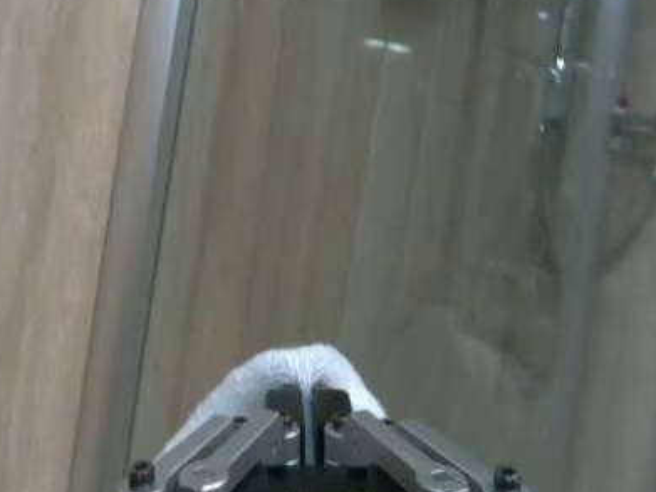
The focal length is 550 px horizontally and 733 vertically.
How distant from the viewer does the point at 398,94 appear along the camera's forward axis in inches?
18.19

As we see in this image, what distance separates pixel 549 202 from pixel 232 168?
0.261 metres

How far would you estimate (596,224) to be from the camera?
17.76 inches

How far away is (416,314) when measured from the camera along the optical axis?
473 mm

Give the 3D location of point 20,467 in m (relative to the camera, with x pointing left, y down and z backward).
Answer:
(0.223, 0.121, -0.380)

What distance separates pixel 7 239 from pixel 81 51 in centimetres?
11.5

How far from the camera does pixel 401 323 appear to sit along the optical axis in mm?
474

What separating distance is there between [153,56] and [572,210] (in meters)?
0.357

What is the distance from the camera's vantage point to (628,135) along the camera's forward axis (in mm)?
444

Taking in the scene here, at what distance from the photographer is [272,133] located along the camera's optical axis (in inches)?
18.08

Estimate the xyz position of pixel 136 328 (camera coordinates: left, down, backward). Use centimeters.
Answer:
(16.2, 5.2, -45.0)

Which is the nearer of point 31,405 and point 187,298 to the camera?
point 31,405

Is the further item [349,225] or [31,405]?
[349,225]

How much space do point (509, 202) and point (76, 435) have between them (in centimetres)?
38.0

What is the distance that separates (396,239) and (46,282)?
0.913ft

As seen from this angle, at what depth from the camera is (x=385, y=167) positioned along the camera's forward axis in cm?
46.5

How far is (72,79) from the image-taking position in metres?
0.378

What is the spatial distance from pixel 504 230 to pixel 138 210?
0.305 metres

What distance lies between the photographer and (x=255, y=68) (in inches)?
18.02

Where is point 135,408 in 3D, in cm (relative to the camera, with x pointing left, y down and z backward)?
(16.3, 10.3, -45.0)

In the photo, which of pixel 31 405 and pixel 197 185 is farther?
pixel 197 185
